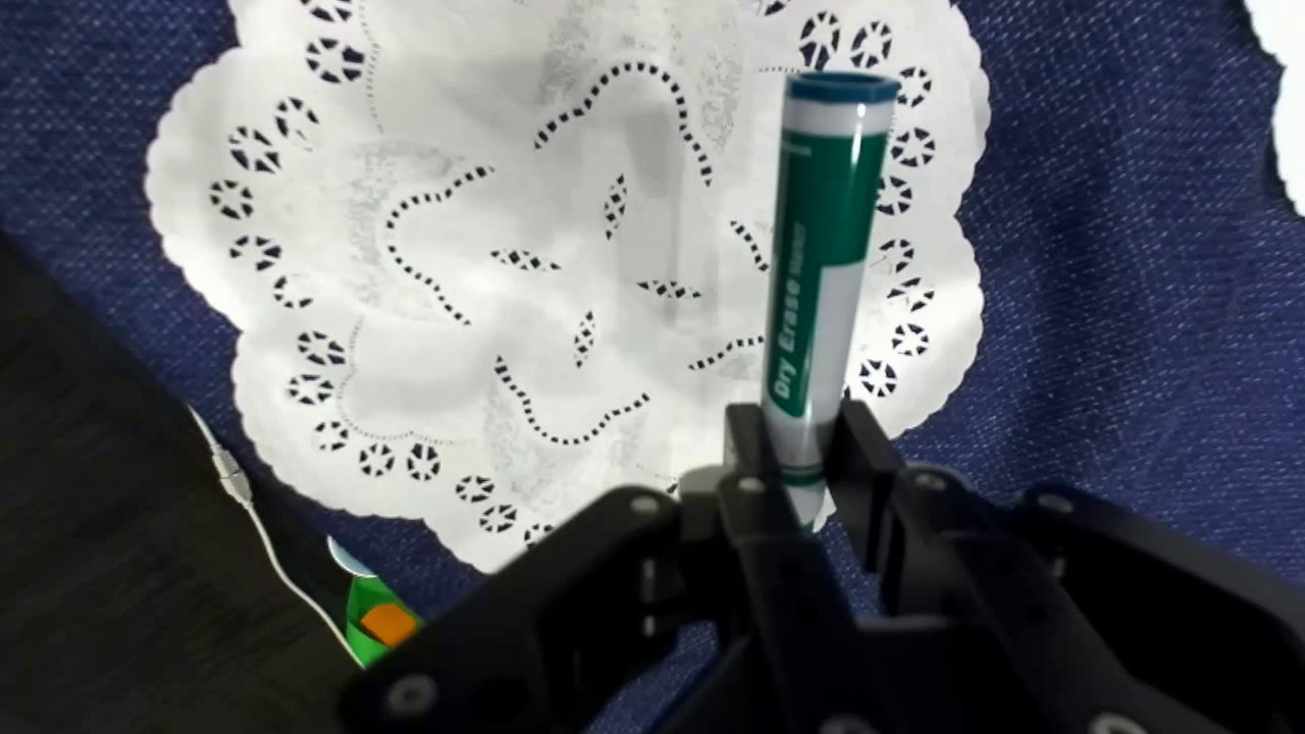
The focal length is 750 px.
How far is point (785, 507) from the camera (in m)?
0.122
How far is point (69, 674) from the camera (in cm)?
125.4
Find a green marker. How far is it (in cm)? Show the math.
Position in the image: (829, 265)
Opposite edges: (769, 290), (857, 303)
Span in pixels = sqrt((857 - 769)**2 + (303 - 290)**2) = 89 px
Actual span ~ 1.6 cm
Depth = focal length * actual span / span in pixels = 750 * 1.6 / 89 = 13.5 cm
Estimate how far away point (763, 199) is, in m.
0.230
